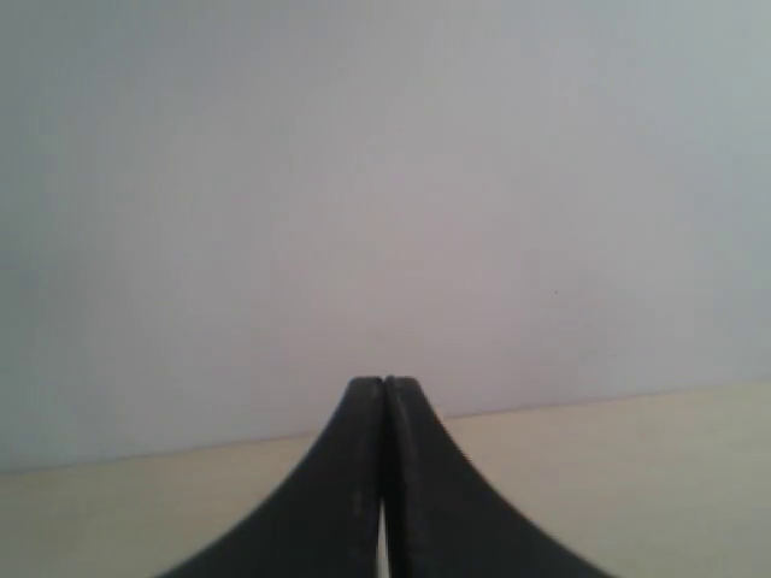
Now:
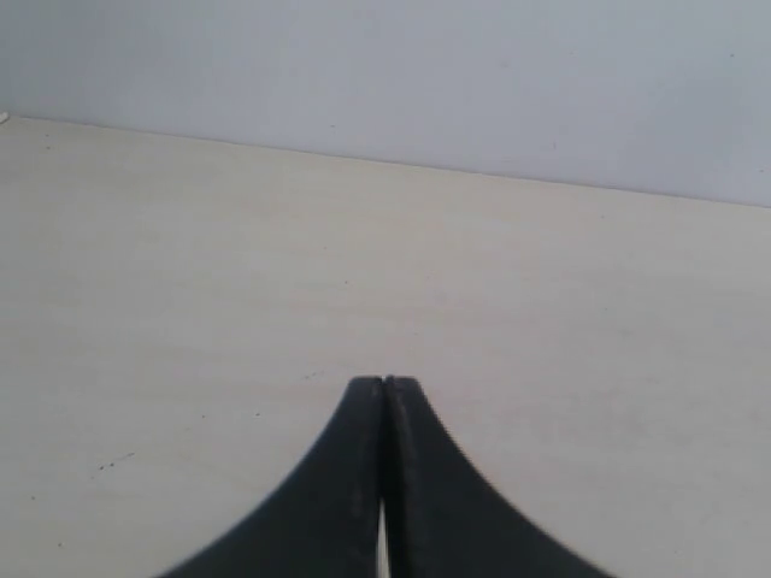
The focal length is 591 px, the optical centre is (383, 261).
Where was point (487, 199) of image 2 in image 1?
hidden
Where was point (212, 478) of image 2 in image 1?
out of view
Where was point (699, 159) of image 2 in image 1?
[560, 374]
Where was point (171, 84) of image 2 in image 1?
[82, 421]
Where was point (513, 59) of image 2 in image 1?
[384, 333]
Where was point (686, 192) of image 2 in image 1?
[560, 402]
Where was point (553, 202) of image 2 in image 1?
hidden
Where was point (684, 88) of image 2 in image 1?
[527, 325]
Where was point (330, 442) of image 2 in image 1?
on the gripper
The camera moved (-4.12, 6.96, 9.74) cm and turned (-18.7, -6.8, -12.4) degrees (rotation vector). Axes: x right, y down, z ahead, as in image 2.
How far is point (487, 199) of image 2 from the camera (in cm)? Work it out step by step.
In image 1: hidden, so can't triangulate
Depth: about 62.8 cm
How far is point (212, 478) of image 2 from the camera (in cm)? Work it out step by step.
In image 1: out of view, so can't triangulate
Depth: about 31.1 cm
